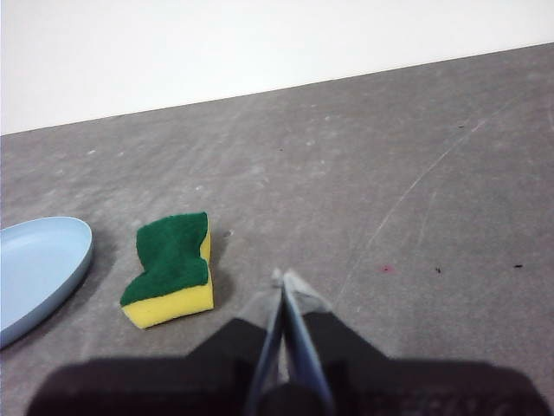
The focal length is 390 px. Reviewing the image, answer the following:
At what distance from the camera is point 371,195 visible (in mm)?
390

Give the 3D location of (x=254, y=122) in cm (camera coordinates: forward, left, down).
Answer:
(64.4, 4.8, -13.9)

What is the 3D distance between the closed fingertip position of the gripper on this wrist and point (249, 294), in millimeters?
183

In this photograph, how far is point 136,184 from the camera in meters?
0.538

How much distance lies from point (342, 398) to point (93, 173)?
626 mm

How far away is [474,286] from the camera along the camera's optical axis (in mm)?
270

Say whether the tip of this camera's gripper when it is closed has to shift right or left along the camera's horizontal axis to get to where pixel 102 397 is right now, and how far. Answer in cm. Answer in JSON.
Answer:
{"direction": "left", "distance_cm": 2.4}

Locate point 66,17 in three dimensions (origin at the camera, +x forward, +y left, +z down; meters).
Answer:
(0.767, 0.427, -0.371)

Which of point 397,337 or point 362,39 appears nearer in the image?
point 397,337

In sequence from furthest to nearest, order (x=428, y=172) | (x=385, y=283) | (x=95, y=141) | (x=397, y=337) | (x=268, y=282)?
(x=95, y=141), (x=428, y=172), (x=268, y=282), (x=385, y=283), (x=397, y=337)

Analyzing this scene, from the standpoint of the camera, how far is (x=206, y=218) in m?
0.361

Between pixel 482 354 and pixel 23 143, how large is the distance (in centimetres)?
94.0

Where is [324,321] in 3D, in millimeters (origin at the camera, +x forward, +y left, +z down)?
(96, -10, 28)

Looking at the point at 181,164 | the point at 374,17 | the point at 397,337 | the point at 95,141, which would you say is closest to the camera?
the point at 397,337

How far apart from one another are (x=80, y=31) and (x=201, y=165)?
47.4 cm

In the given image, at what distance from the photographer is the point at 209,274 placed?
29.8 centimetres

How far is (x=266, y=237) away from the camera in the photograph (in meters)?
0.369

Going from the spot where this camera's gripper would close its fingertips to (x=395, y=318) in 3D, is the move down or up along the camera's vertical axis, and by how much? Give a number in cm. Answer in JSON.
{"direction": "down", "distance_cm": 4.9}

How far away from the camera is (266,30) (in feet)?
2.372

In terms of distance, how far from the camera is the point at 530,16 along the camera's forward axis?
64.1 centimetres

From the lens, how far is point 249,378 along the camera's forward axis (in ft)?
0.236

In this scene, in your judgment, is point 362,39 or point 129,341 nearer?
point 129,341

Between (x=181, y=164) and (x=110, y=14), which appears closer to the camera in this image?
(x=181, y=164)

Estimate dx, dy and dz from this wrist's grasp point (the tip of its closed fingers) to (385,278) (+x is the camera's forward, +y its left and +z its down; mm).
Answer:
(159, -76, 28)

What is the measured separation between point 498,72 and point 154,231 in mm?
552

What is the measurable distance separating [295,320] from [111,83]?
86.7cm

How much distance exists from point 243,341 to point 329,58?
2.369 ft
